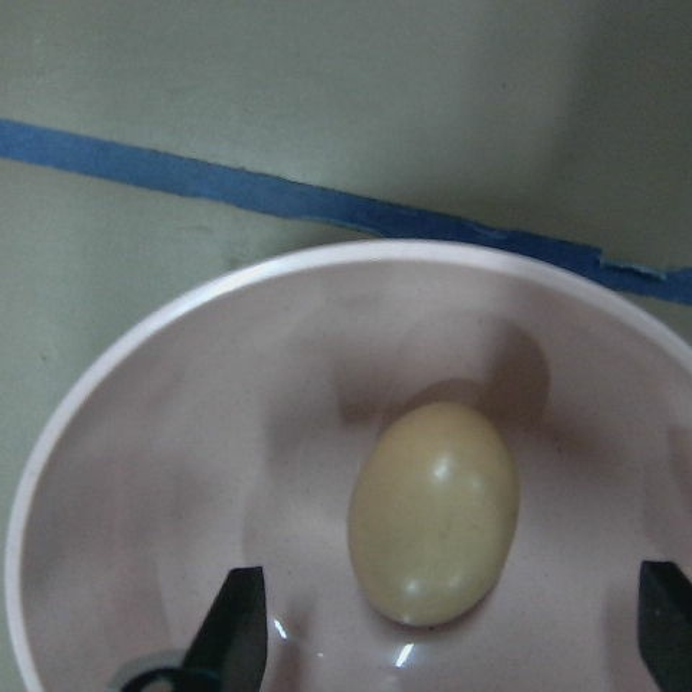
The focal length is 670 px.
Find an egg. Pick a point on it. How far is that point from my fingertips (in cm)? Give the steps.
Where the fingertips would meet: at (447, 588), depth ≈ 16.0 cm
Egg: at (436, 500), depth ≈ 15.7 cm
Ahead = object depth - fingertip depth = 15.7 - 16.0 = -0.3 cm
Right of the fingertips ≈ -0.3 cm
Down from the fingertips ≈ -2.2 cm
Distance = √(ahead² + right² + down²) = √((-0.3)² + (-0.3)² + (-2.2)²) = 2.2 cm
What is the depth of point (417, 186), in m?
0.17
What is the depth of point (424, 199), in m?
0.17
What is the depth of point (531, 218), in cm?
17.6
